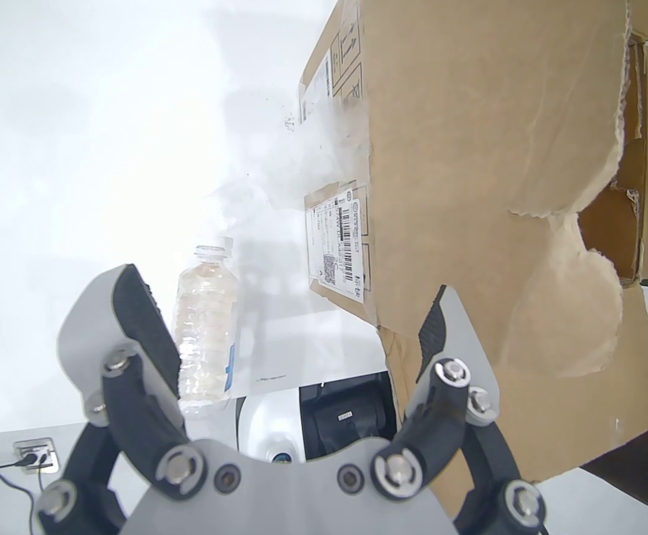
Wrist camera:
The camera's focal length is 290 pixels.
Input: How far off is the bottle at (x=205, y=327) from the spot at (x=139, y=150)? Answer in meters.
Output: Around 0.190m.
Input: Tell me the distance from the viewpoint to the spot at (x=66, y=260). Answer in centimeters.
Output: About 25.8cm.
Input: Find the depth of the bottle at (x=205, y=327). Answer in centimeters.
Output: 28.4cm, roughly.
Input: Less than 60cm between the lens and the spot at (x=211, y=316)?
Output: Yep
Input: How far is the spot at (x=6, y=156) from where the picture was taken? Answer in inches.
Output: Looks like 9.0in.
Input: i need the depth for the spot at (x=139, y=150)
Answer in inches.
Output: 10.7in from the camera.
